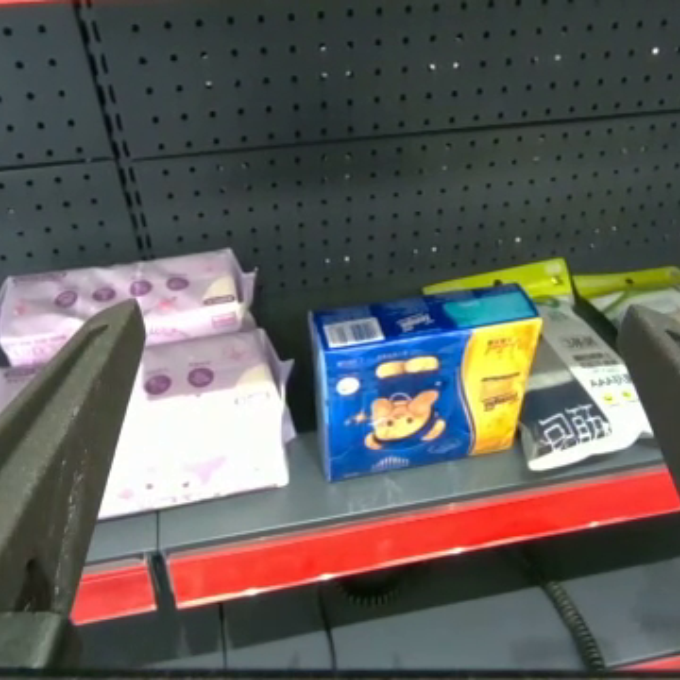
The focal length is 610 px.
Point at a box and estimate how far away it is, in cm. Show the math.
Location: (422, 357)
Edges: (318, 397), (529, 364)
Size in the image = sqrt((529 - 318)**2 + (397 - 364)**2) = 214 px
Real size ~ 16.1 cm
Distance from the camera = focal length * real size / size in the image = 610 * 16.1 / 214 = 45.9 cm
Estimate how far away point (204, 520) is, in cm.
48.8
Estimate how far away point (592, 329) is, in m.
0.605
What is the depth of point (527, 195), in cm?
64.4
